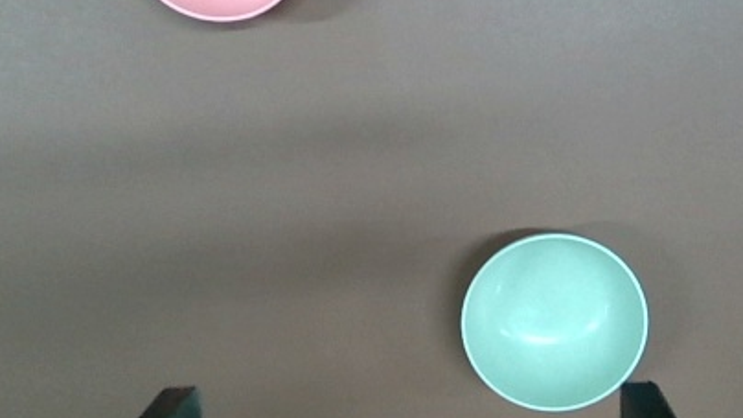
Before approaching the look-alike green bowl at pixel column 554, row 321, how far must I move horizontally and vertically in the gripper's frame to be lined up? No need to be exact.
Right by 9 cm, down by 13 cm.

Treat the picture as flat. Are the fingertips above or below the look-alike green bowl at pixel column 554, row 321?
Below.

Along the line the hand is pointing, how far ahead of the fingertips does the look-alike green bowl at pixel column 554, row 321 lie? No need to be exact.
About 39 cm.

